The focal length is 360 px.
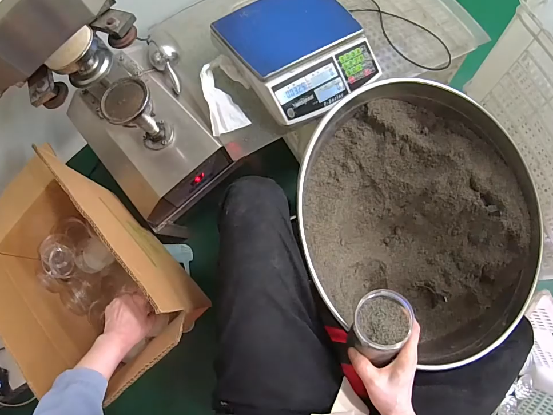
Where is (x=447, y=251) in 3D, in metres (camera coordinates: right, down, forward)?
(0.391, 0.080, 0.729)

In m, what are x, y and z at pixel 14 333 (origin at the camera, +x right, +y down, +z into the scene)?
(-0.446, 0.212, 0.459)

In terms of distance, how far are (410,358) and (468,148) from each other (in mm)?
477

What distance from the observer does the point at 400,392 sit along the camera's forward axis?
0.42 metres

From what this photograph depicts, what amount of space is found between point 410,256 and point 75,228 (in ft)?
2.65

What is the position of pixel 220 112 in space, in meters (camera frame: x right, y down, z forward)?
(-0.112, -0.205, 0.736)

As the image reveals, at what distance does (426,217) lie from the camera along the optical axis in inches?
29.62

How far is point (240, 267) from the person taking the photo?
0.50 meters

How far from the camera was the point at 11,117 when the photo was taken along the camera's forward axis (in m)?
0.85

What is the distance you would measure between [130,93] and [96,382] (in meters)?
0.49

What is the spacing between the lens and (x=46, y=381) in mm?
442

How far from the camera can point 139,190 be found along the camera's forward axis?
29.82 inches

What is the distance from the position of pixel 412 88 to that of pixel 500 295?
462 mm

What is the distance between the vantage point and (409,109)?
719mm

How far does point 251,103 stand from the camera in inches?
30.37

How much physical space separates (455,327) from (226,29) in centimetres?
80.7

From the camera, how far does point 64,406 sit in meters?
0.34
